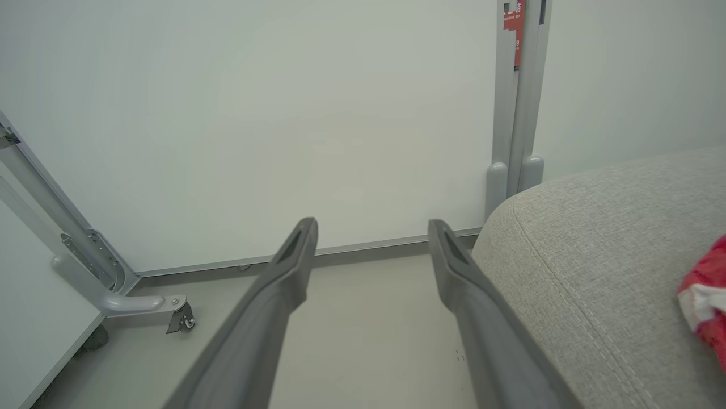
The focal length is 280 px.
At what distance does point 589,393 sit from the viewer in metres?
0.155

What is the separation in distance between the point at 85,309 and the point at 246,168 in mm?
492

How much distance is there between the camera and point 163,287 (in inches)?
31.32

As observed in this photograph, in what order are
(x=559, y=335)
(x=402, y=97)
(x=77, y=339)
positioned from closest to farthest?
(x=559, y=335) → (x=402, y=97) → (x=77, y=339)

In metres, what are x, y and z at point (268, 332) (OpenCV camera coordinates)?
(-0.024, 0.032, 0.070)

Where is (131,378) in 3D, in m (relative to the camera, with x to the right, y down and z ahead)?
(-0.490, 0.372, 0.565)

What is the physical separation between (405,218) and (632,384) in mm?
483

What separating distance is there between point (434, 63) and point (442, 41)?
1.31 inches

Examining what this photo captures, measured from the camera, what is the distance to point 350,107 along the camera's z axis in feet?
1.621

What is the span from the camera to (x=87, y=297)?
0.597 meters

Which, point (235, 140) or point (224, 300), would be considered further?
point (224, 300)

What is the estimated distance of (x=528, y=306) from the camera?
0.711 feet

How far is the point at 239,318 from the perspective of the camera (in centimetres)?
6.9

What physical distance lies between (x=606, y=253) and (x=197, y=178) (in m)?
0.653

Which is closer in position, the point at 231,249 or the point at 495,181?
the point at 495,181

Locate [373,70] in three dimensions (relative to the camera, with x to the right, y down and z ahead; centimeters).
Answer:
(1.8, -21.9, 46.2)

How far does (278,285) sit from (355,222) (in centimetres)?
54.6

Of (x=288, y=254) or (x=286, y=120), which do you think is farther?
(x=286, y=120)

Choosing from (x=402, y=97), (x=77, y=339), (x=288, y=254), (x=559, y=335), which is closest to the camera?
(x=288, y=254)

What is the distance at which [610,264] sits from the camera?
0.187 meters

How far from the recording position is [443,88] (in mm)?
473

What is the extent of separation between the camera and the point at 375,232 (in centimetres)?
63.9

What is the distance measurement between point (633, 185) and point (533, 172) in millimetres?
324
